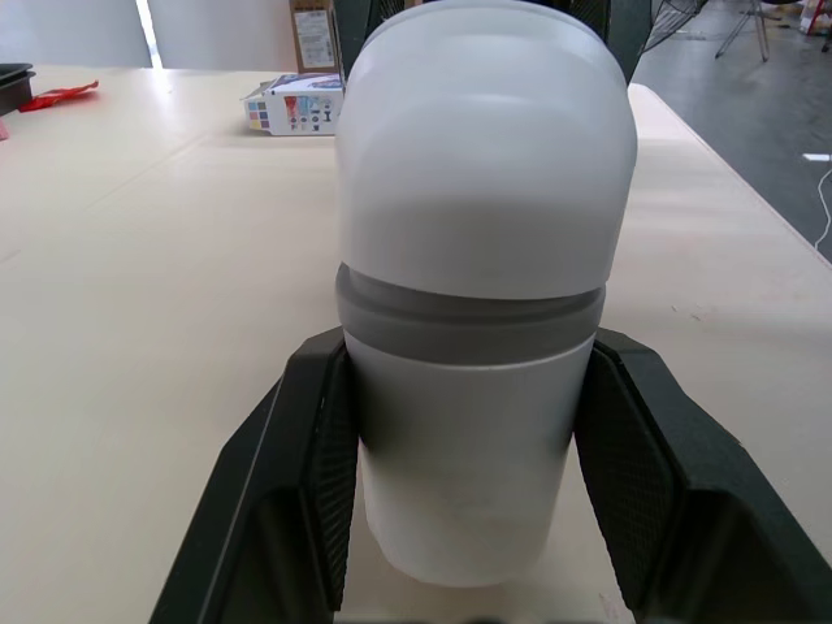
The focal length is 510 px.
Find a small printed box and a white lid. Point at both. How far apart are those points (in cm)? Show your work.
Small printed box: at (299, 104), depth ≈ 38.0 cm
White lid: at (486, 129), depth ≈ 6.2 cm
Difference across the image ≈ 16.3 cm
Depth difference = 38.0 - 6.2 = 31.8 cm
Total distance = √(difference across the image² + depth difference²) = √(16.3² + 31.8²) = 35.7 cm
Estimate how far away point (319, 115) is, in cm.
38.4
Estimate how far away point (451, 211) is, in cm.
6.2
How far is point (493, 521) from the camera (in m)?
0.086
